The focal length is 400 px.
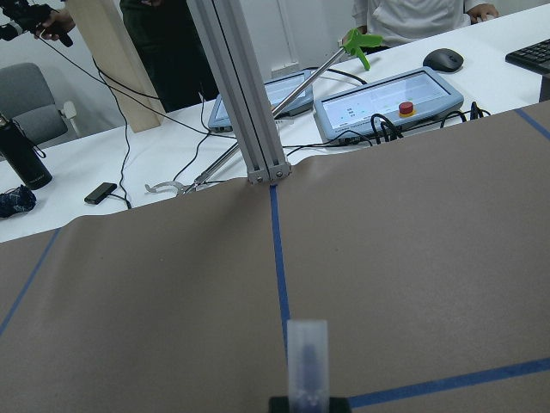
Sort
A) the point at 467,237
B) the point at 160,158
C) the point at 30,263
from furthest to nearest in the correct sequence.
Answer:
the point at 160,158
the point at 30,263
the point at 467,237

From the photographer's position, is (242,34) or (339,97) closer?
(242,34)

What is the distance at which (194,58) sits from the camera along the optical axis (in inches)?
60.08

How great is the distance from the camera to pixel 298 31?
237.0 centimetres

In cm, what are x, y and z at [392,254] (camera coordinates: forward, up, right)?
(46.9, -5.7, 13.9)

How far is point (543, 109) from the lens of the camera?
61.0 centimetres

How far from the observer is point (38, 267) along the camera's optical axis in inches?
25.30

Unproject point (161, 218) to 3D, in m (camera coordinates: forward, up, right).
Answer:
(0.658, -0.020, -0.186)

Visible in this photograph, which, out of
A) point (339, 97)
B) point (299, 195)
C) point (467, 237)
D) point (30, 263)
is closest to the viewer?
point (467, 237)

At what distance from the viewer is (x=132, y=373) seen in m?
0.436

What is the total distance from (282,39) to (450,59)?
156.2 cm

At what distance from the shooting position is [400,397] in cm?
34.3

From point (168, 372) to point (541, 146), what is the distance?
0.560 metres

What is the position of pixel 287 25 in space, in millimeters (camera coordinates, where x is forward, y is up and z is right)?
(2342, 1064, 78)

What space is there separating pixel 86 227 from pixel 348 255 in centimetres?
46.5

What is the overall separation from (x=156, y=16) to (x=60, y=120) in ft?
3.897

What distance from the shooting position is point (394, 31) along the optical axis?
1.580 meters

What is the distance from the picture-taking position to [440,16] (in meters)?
1.501

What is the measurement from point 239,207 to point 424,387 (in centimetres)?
36.9

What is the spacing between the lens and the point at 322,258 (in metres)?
0.493

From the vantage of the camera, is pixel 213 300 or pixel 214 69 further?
pixel 214 69

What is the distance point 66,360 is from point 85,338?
31 mm

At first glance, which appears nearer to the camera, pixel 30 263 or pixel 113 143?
pixel 30 263
